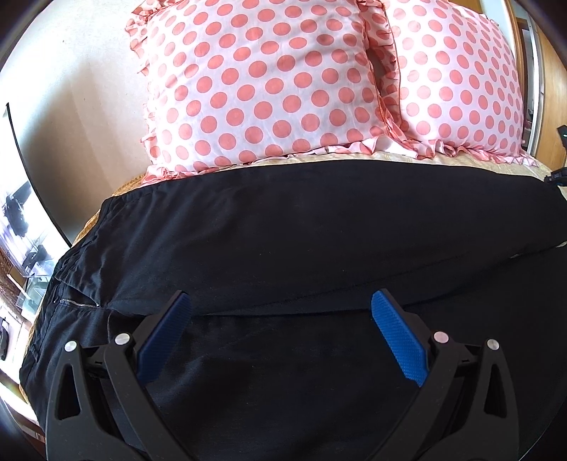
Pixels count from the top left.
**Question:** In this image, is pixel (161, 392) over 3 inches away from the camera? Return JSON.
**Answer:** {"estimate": true}

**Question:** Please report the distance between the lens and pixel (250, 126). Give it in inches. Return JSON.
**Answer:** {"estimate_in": 11.8}

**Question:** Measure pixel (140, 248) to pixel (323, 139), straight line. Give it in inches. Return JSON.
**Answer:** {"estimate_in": 11.5}

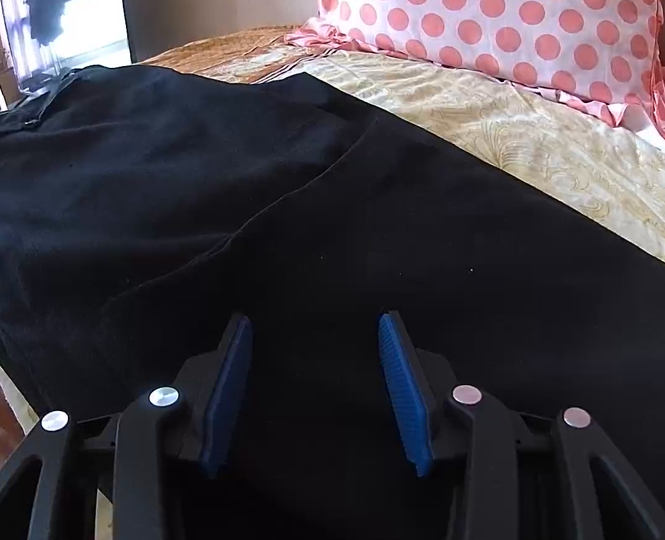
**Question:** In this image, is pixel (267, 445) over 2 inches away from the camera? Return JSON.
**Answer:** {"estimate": true}

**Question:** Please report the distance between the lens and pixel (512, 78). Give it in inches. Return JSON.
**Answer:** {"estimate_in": 13.1}

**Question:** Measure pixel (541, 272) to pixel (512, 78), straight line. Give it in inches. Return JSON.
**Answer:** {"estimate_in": 12.0}

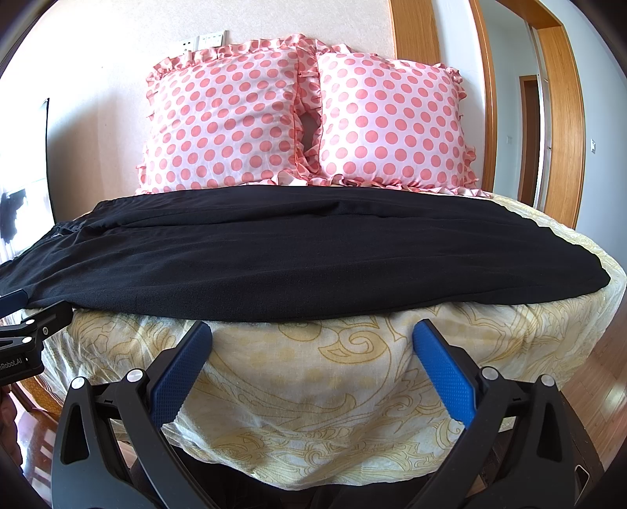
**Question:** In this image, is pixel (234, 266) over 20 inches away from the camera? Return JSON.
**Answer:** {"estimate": false}

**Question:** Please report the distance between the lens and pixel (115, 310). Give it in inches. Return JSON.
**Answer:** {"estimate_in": 4.5}

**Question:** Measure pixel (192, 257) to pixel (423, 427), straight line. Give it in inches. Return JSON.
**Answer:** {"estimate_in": 8.0}

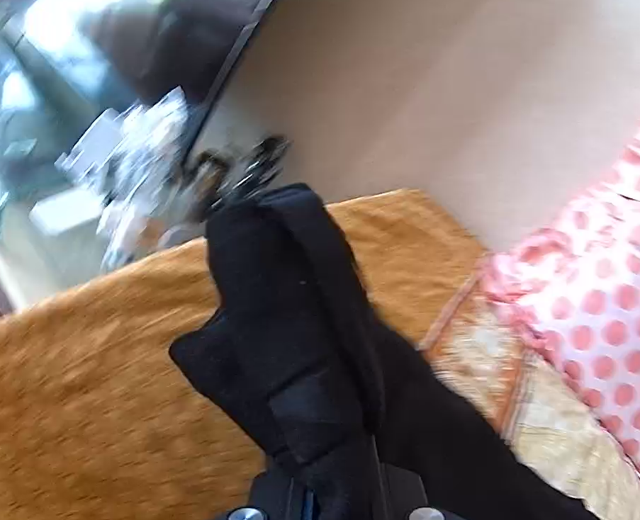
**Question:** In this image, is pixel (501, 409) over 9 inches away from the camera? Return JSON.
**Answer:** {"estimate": true}

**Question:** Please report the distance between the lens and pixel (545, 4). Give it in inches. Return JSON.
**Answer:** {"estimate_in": 18.1}

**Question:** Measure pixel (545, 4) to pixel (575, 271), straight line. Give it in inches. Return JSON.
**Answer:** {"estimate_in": 14.5}

